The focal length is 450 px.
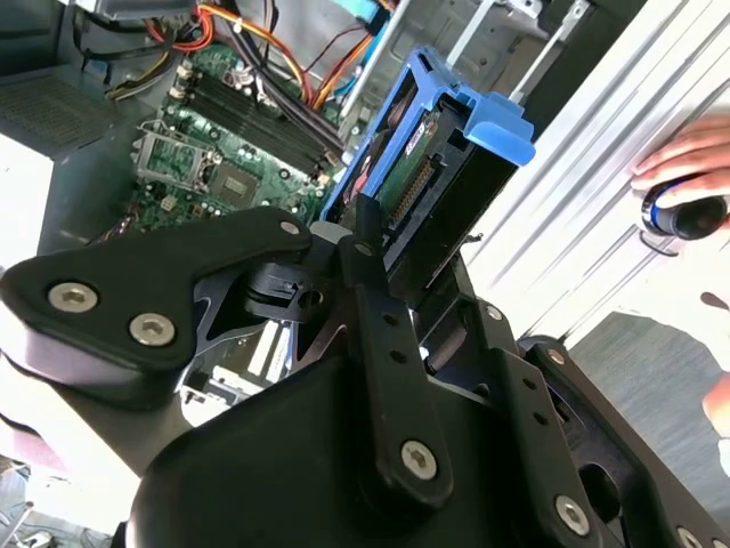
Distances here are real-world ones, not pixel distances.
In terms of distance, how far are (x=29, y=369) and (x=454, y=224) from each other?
106 mm

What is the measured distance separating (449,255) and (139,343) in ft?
0.309

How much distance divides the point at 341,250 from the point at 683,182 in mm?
416

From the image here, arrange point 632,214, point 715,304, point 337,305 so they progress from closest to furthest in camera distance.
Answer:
point 337,305 → point 632,214 → point 715,304

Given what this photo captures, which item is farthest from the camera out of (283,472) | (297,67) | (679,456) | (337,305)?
(679,456)

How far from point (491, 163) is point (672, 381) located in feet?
6.269

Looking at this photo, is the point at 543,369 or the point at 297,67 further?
the point at 297,67

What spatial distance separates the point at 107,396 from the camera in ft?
0.218

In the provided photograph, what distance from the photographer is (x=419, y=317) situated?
14.2 cm

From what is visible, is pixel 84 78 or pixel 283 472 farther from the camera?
pixel 84 78

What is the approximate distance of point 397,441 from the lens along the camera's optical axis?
0.213 ft

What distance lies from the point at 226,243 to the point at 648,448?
3.93 inches

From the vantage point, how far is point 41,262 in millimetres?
69

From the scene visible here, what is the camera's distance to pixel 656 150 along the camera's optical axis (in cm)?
41.9

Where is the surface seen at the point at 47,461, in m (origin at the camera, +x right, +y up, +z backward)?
(-0.055, -0.033, -0.078)

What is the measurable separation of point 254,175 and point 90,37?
18.4cm

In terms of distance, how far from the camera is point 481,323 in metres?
0.117

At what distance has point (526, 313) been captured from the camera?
0.527 m

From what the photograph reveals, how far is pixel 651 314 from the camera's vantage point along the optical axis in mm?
792

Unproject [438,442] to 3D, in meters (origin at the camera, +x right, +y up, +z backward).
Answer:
(0.011, -0.026, -0.069)

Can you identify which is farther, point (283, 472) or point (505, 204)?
point (505, 204)

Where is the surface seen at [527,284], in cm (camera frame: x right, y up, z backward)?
(18.5, -1.5, -50.8)

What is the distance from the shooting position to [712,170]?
14.99 inches
